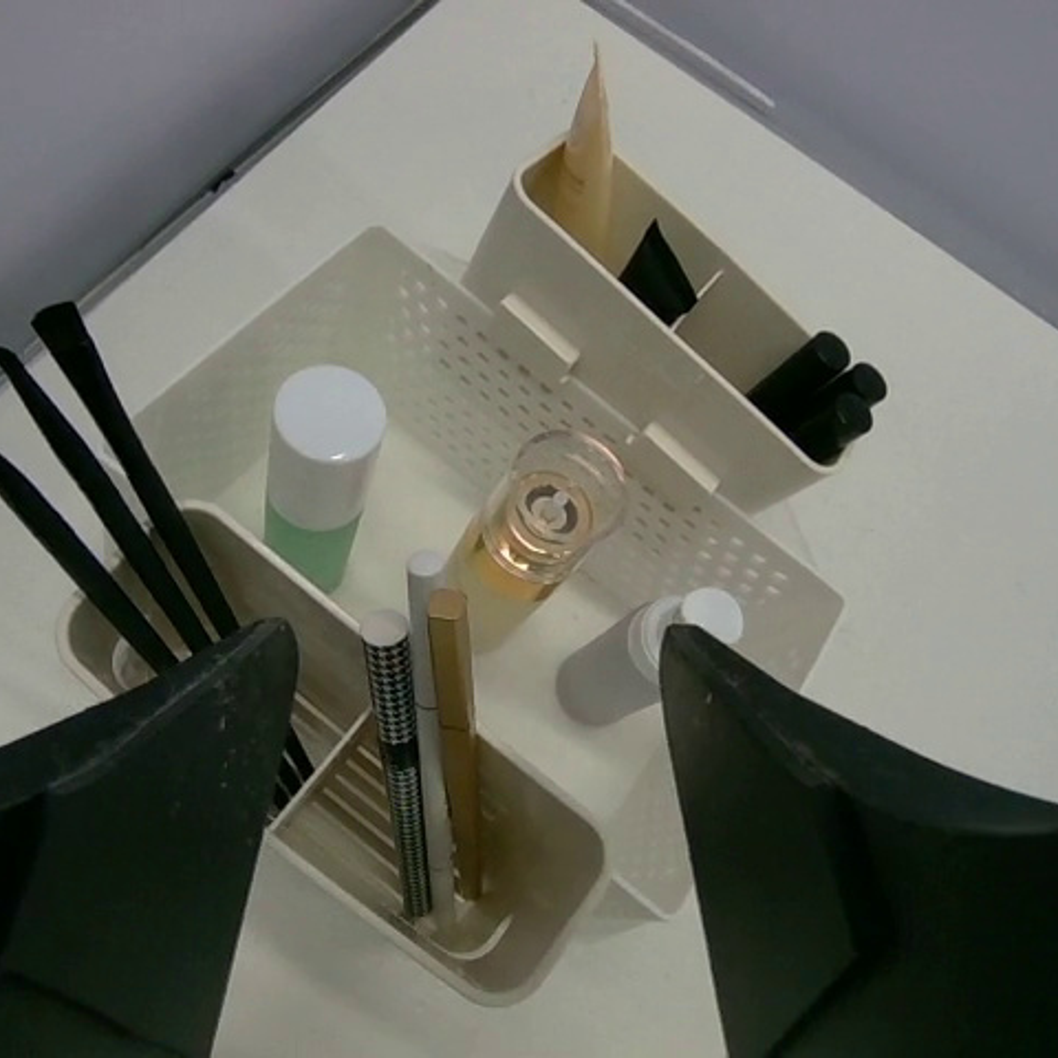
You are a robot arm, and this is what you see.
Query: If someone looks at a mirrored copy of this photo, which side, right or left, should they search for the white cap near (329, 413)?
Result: right
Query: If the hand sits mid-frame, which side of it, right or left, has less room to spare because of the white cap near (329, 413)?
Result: left
